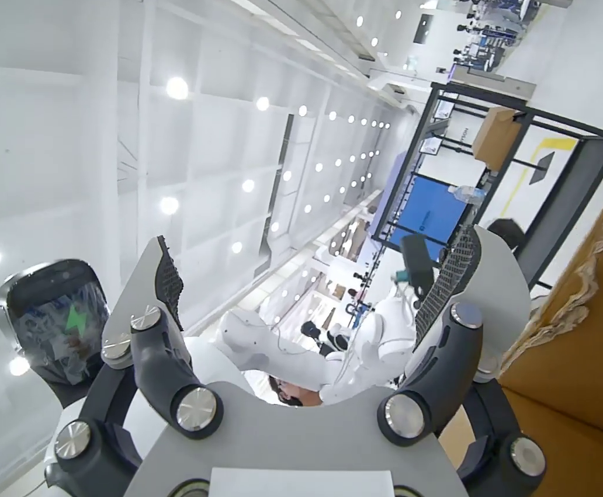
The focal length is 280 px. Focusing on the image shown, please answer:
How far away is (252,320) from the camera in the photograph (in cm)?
71.8

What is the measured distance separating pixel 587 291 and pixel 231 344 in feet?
2.111

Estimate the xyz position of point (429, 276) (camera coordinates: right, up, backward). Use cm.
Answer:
(15.5, -3.5, -34.3)

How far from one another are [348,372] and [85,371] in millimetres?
460

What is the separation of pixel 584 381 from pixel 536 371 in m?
0.049

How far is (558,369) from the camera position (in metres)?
0.286

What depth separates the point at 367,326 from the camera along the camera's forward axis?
1.581ft

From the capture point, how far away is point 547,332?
0.264 metres

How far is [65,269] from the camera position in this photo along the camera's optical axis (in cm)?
50.3

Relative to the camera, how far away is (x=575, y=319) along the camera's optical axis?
0.811 feet

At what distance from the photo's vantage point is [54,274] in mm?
488

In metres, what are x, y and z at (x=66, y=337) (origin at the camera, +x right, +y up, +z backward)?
(-0.407, -0.154, -0.489)

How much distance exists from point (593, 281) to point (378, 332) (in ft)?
0.953

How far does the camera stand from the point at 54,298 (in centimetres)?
48.2

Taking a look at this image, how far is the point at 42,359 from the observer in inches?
18.28

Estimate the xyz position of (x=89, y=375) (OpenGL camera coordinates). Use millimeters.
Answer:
(-374, -223, -503)
